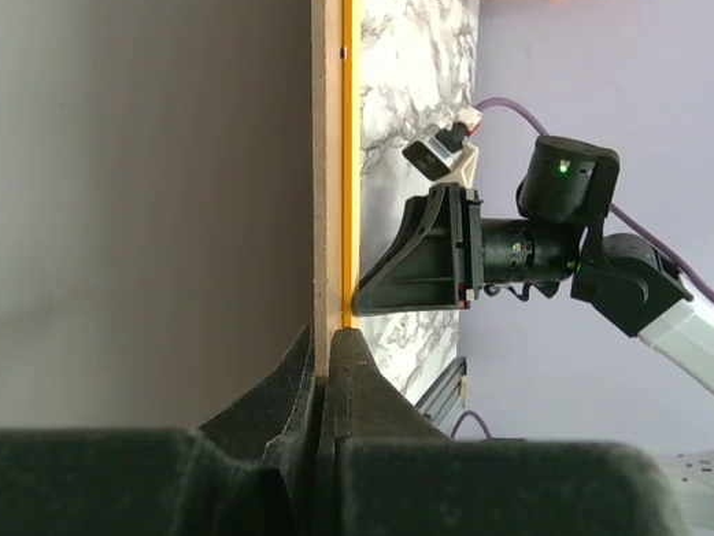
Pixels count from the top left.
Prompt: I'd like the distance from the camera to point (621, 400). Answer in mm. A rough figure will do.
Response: 830

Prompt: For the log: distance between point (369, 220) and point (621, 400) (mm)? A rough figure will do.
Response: 588

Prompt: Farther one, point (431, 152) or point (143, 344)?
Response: point (431, 152)

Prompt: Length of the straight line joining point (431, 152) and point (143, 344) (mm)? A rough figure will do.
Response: 297

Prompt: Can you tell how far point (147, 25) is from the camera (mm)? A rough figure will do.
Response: 231

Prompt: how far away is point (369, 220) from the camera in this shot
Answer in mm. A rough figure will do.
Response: 481

